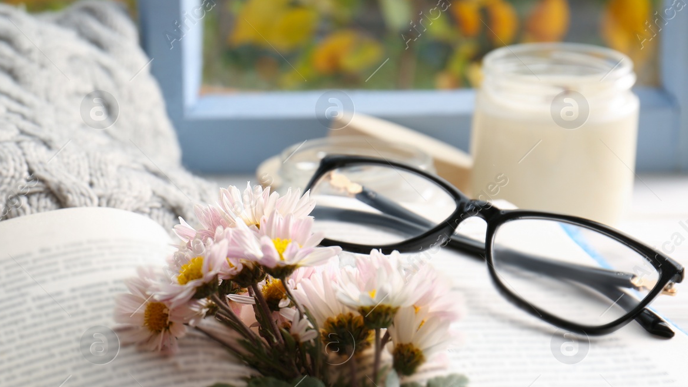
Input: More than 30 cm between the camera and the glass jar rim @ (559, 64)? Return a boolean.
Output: True
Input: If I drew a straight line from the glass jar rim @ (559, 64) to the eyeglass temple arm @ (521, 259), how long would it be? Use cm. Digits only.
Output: 12.3
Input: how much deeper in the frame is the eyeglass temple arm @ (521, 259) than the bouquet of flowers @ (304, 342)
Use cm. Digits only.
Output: 6.3
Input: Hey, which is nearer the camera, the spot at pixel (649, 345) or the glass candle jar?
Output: spot at pixel (649, 345)
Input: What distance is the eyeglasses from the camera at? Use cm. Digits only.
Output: 39.6
